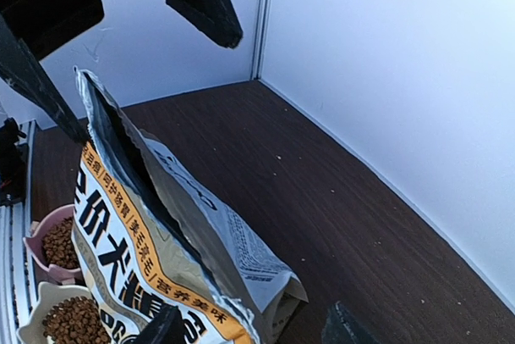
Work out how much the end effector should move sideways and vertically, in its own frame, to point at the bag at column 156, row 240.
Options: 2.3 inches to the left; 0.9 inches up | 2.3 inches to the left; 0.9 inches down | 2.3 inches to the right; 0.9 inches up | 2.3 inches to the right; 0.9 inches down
2.3 inches to the left; 0.9 inches down
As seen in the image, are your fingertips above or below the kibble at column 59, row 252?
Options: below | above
below
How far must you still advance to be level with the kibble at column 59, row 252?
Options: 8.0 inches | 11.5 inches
8.0 inches
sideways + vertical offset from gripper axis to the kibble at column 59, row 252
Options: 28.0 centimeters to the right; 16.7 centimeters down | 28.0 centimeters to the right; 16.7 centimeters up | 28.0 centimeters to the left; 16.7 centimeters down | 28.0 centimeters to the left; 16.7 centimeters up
28.0 centimeters to the left; 16.7 centimeters down
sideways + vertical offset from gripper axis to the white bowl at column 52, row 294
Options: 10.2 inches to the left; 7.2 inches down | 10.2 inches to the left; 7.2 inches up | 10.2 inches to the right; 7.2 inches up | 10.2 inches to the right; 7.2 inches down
10.2 inches to the left; 7.2 inches down
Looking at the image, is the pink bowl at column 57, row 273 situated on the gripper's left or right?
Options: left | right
left
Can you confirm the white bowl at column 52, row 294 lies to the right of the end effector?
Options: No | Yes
No
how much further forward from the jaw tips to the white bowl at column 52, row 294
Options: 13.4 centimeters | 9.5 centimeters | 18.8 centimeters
13.4 centimeters
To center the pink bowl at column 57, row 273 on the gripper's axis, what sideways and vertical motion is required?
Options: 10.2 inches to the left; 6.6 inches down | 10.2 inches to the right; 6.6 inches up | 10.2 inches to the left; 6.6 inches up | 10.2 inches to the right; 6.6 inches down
10.2 inches to the left; 6.6 inches down
